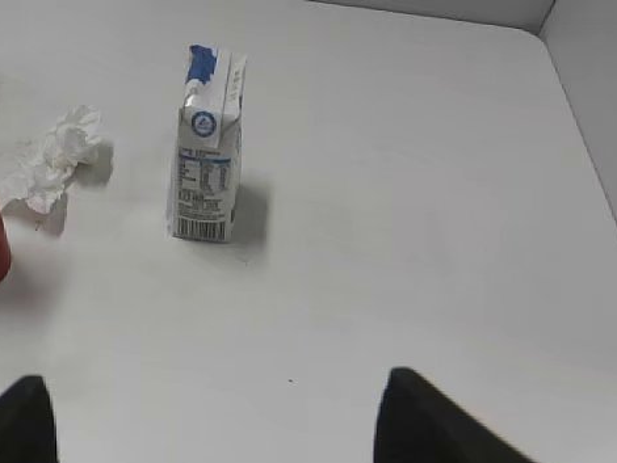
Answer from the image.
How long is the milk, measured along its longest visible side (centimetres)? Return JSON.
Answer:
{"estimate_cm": 11.6}
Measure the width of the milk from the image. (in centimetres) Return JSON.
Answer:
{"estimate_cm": 3.8}
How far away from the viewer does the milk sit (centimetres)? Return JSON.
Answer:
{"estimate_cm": 35.9}
